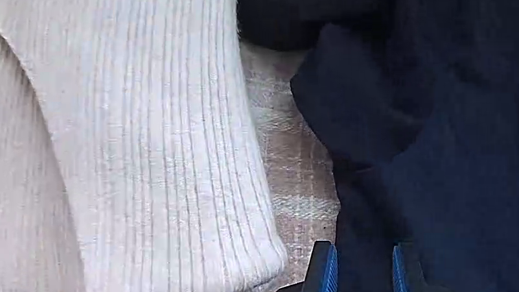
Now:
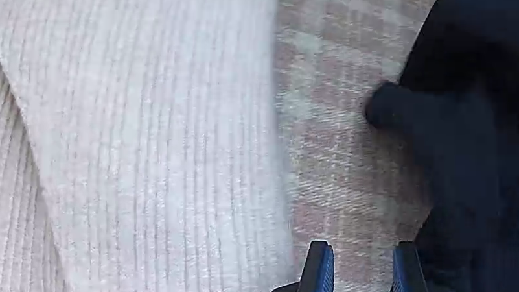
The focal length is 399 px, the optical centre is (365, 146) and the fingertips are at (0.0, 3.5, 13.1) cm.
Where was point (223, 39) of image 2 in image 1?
[192, 2]
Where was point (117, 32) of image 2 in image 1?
[103, 8]
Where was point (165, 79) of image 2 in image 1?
[147, 41]
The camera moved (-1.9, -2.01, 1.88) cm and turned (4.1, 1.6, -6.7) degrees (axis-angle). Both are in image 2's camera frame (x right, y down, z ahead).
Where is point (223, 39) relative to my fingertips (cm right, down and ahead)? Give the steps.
Match in image 1: (192, 2)
Lens distortion: too large to triangulate
Depth by eye ≈ 13.0 cm
Right of the camera ≈ -5.0 cm
Down from the camera ≈ -3.8 cm
Offset = (right, down, depth) − fingertips = (-5.0, -3.8, 13.0) − (0.0, 3.5, 13.1) = (-5.0, -7.3, -0.1) cm
Would closing now pinch that exact spot? no
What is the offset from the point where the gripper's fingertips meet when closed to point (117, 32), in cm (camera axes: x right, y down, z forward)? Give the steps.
Match in image 1: (103, 8)
Lens distortion: too large to triangulate
Depth by eye ≈ 11.1 cm
Right of the camera ≈ -8.3 cm
Down from the camera ≈ -3.8 cm
Offset = (right, down, depth) − fingertips = (-8.3, -3.8, 11.1) − (0.0, 3.5, 13.1) = (-8.3, -7.3, -2.0) cm
Would closing now pinch that exact spot? no
